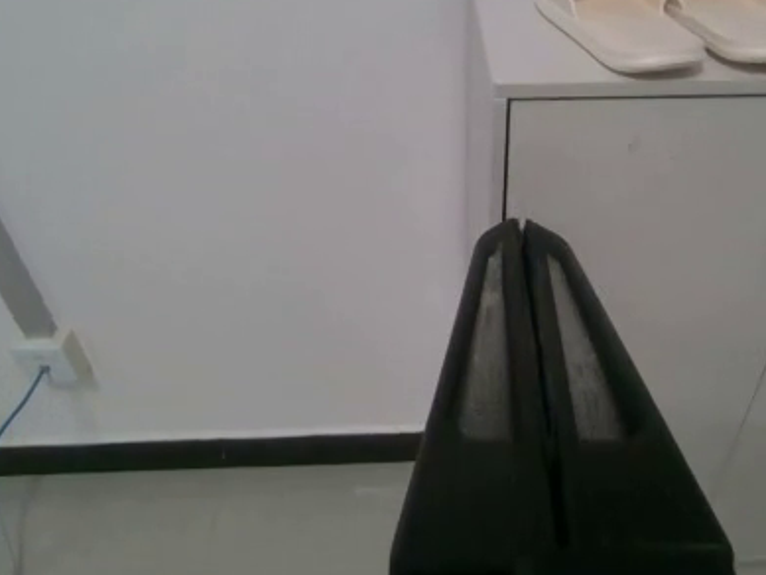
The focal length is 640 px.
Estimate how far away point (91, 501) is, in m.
1.09
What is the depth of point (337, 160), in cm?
81.5
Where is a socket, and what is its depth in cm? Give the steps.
Location: (52, 351)
Edge pixels: (22, 370), (83, 354)
Span in pixels = √((83 − 22)² + (370 − 354)²) = 63 px
True span ≈ 8.9 cm
Depth = focal length × true span ÷ span in pixels = 640 × 8.9 ÷ 63 = 90.4 cm
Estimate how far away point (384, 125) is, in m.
0.79
